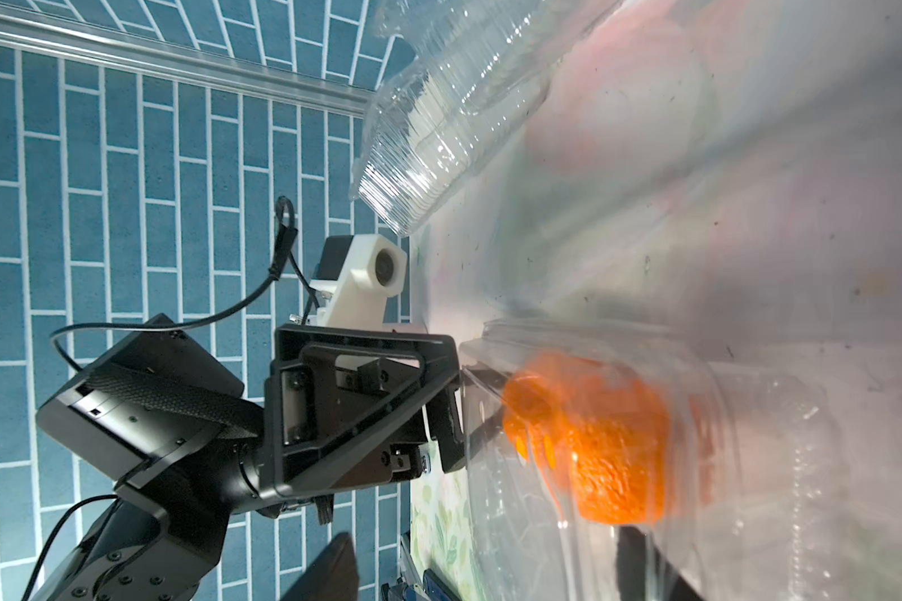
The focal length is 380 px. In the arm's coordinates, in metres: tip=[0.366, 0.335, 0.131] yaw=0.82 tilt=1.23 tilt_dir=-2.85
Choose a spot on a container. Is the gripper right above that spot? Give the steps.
Container: pixel (735, 517)
Spot straight below the gripper: (769, 482)
Error right in the picture ≈ -0.012 m
Error up in the picture ≈ -0.017 m
Picture right, in the arm's axes = (cos(yaw), sin(yaw)) = (cos(0.82), sin(0.82)) = (0.682, 0.731)
Picture up, in the arm's axes = (-sin(yaw), cos(yaw)) = (-0.731, 0.682)
Move = error right × picture right + error up × picture up = -0.012 × (0.682, 0.731) + (-0.017) × (-0.731, 0.682) = (0.004, -0.020) m
Target = tip + move = (0.366, 0.335) + (0.004, -0.020) = (0.370, 0.315) m
Distance to move = √(0.004² + (-0.020)²) = 0.02040 m
Lined up (within 0.02 m)? 0.02040 ≥ 0.02, so no
